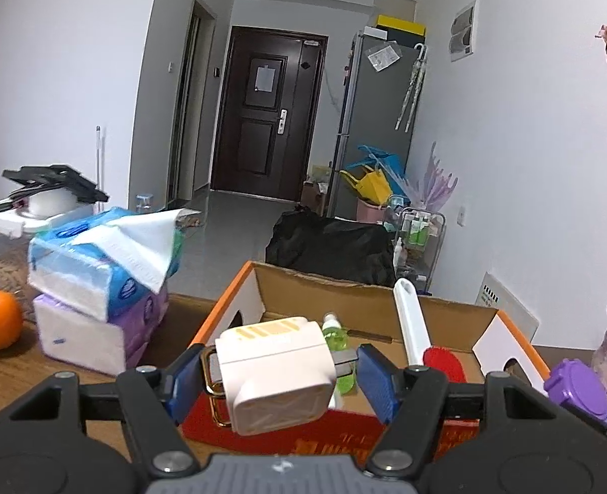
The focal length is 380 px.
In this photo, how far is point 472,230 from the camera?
1577 millimetres

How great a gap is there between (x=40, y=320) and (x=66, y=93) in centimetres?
267.7

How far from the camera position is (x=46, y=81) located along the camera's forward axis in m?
2.13

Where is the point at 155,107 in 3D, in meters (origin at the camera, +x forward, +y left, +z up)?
(2.613, 1.134, 1.090)

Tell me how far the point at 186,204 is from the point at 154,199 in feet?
2.32

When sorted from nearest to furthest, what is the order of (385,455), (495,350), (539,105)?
(385,455) < (495,350) < (539,105)

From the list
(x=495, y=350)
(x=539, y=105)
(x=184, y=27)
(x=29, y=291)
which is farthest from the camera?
(x=184, y=27)

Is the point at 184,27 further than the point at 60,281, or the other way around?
the point at 184,27

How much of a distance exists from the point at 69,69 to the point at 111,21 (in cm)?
46.6

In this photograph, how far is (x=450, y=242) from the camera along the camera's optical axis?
70.44 inches

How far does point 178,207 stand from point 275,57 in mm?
2206

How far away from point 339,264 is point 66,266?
3.977 ft

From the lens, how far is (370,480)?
0.177ft

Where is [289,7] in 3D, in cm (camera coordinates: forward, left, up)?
(389.9, 13.8, 290.5)

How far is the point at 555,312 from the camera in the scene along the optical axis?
911mm

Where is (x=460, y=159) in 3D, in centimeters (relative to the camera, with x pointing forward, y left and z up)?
(181.4, -82.2, 45.8)

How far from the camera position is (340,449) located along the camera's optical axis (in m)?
0.24

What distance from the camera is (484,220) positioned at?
4.848 ft

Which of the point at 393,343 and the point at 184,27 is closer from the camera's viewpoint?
the point at 393,343

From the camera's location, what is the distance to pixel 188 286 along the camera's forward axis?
6.898 feet

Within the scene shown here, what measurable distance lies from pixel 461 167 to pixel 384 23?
64.39 inches

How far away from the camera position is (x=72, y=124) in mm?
2248

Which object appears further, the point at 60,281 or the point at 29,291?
the point at 29,291
